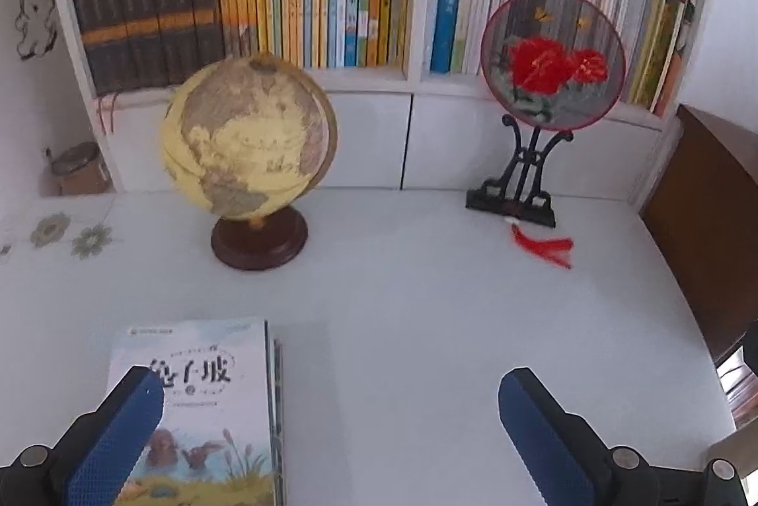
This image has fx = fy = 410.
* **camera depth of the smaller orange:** Not in this picture
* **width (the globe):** 0.189 metres
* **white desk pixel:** (431, 342)
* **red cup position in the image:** Not in this picture
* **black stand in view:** Yes
